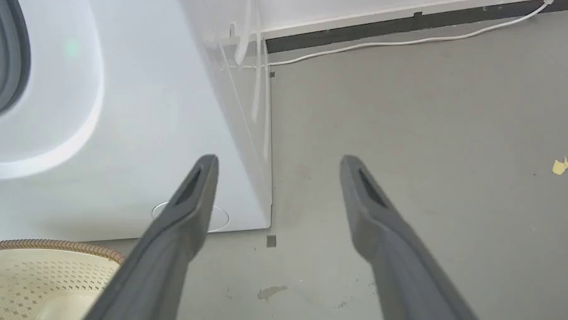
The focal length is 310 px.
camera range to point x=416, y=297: 0.067m.
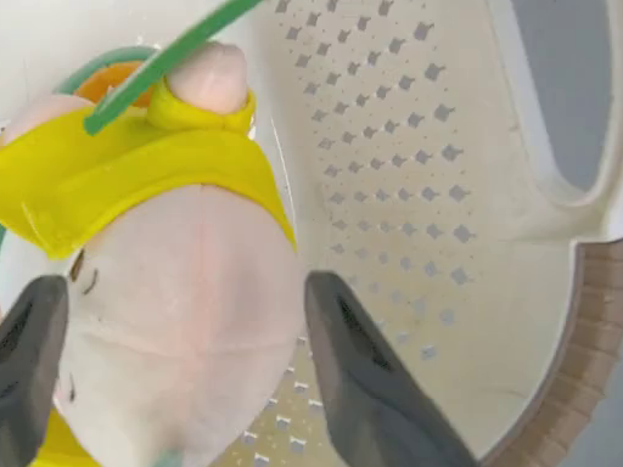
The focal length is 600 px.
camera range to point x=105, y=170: 0.136m.
